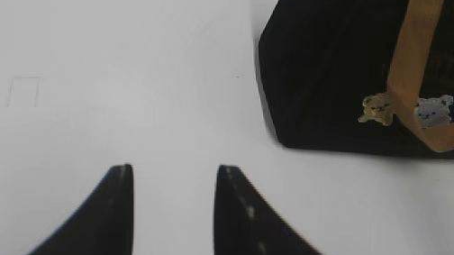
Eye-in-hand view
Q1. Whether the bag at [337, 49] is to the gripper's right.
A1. Yep

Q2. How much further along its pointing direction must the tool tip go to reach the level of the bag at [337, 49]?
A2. The bag at [337, 49] is 0.253 m ahead.

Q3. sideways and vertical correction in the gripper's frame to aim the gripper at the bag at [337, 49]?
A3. Move 0.136 m to the right and 0.032 m down.

